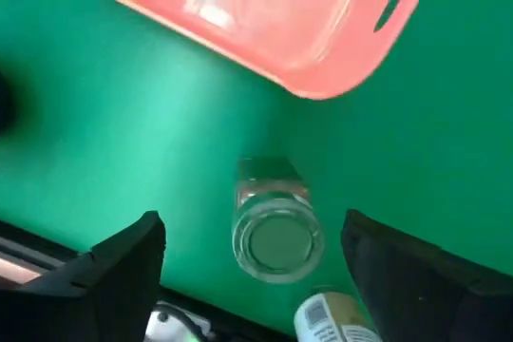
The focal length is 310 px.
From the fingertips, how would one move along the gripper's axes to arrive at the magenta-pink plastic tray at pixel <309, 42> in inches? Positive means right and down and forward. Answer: (1.9, -2.7, 5.2)
